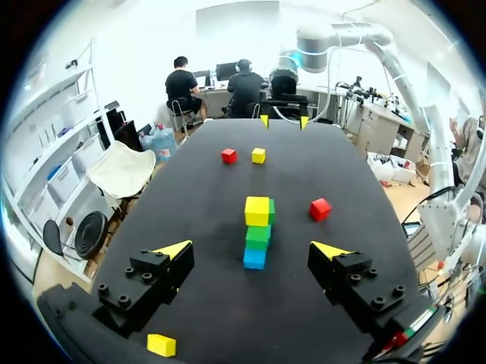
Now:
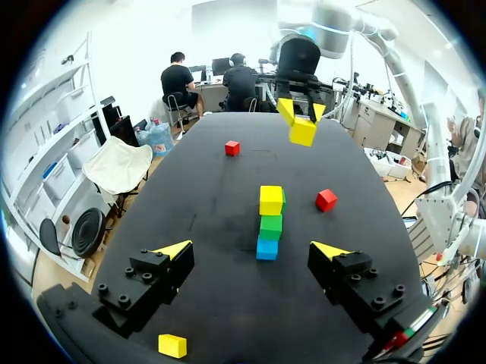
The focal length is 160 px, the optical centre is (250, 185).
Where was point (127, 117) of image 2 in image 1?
[132, 122]
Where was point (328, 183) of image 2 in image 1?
[324, 191]
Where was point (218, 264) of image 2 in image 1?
[209, 269]
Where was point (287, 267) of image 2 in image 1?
[276, 275]
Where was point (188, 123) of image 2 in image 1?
[192, 128]
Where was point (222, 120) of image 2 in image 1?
[221, 127]
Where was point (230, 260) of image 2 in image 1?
[221, 266]
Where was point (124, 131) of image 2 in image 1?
[129, 136]
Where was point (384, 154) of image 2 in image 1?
[388, 158]
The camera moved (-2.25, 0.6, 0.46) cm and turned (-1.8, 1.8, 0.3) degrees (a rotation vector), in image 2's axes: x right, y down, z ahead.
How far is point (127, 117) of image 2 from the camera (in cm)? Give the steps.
In image 1: (132, 122)
Lens distortion: too large to triangulate
Estimated depth ≈ 121.4 cm
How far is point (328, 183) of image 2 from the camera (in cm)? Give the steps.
In image 1: (324, 191)
Lens distortion: too large to triangulate
Estimated depth ≈ 35.9 cm
